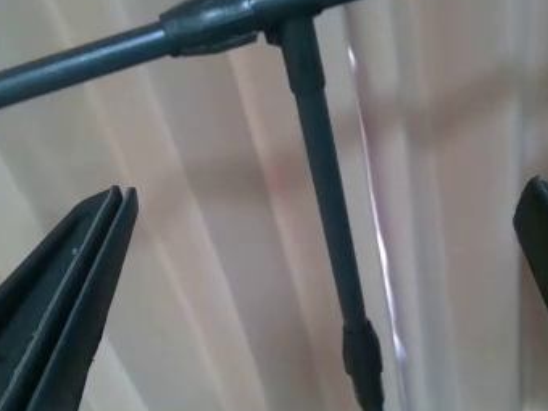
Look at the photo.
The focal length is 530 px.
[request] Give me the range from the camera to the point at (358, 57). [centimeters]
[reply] 55.6 cm
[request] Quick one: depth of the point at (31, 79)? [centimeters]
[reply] 30.3 cm
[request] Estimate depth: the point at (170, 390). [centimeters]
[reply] 78.9 cm
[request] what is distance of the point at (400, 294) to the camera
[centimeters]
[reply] 74.7 cm
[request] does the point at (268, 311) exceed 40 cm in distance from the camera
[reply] Yes
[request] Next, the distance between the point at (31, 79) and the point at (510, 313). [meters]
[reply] 0.748 m
